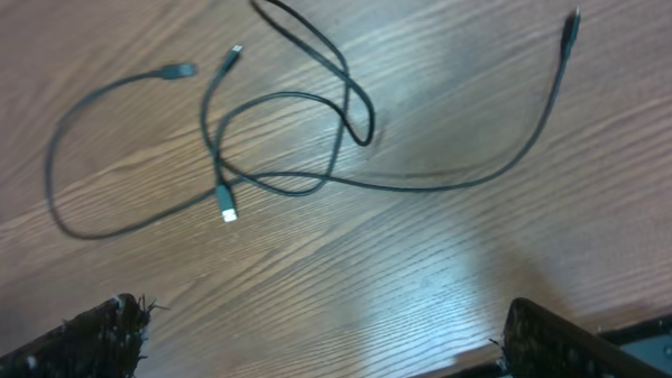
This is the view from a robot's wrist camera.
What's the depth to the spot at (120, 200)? 424 mm
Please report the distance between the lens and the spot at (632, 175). 340 mm
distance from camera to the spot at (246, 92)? 377 mm
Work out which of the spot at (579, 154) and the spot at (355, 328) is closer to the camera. the spot at (579, 154)
